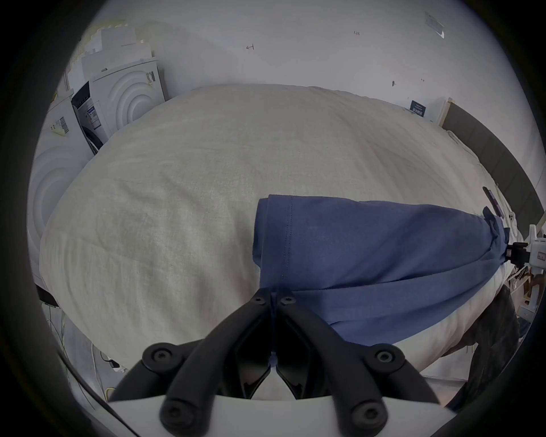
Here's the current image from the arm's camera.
What's the z-distance of point (375, 176) from the camera (centimeters)? Round it. Tell me briefly.
From the viewpoint of this photo, point (375, 176) is 21 cm away.
What's the z-distance of point (372, 203) from the camera (centimeters)? Round it. Tell me briefly.
The distance from the camera to point (372, 203) is 16 cm.
is point (258, 280) closer than 20 cm to the camera
True or false?
True.
What's the camera's distance to point (308, 325) (centimeters)? Round it. Tell me briefly.
Seen from the camera, point (308, 325) lies at a depth of 6 cm.
